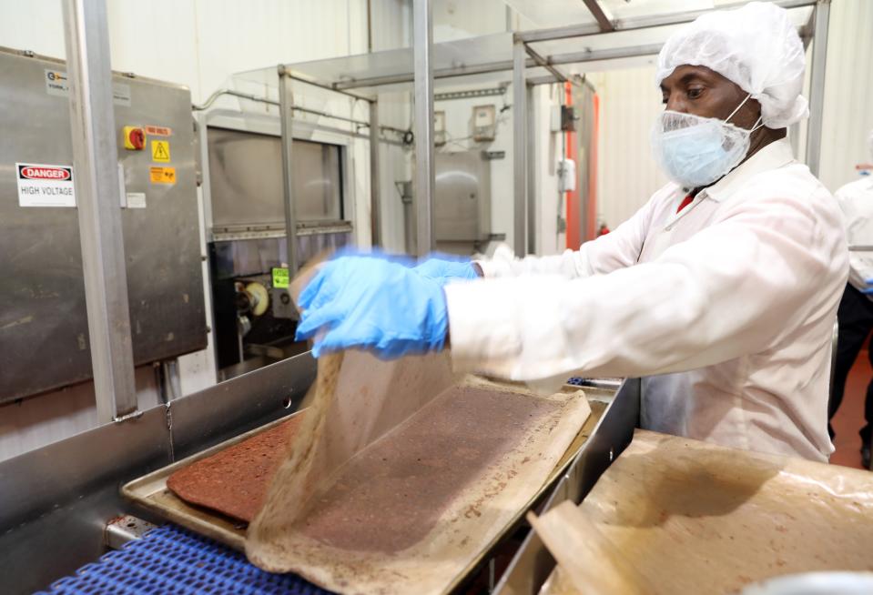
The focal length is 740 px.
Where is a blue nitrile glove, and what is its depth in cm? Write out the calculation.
Location: (373, 308)
Opposite edges: (300, 299), (446, 316)
Span in the image = sqrt((446 - 300)^2 + (316 - 299)^2) = 147 px
Real span: about 17.2 cm
Distance = focal length * real span / span in the image = 740 * 17.2 / 147 = 86.6 cm
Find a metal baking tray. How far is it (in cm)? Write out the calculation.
Location: (234, 530)
Opposite edges: (128, 498), (576, 454)
Span in the image = sqrt((576 - 128)^2 + (498 - 454)^2) = 450 px
Real span: about 62.2 cm
Distance = focal length * real span / span in the image = 740 * 62.2 / 450 = 102.3 cm
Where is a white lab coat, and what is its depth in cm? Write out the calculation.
Location: (683, 309)
Opposite edges: (451, 328), (841, 293)
Span in the image = sqrt((841 - 451)^2 + (328 - 293)^2) = 392 px
Real span: about 49.3 cm
Distance = focal length * real span / span in the image = 740 * 49.3 / 392 = 93.1 cm
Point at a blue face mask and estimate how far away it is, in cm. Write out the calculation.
Location: (698, 146)
Opposite edges: (652, 149), (748, 144)
Span in the image = sqrt((748 - 652)^2 + (149 - 144)^2) = 96 px
Real span: about 16.7 cm
Distance = focal length * real span / span in the image = 740 * 16.7 / 96 = 128.7 cm
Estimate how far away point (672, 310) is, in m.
0.86
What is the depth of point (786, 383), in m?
1.12
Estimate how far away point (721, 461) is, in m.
1.03
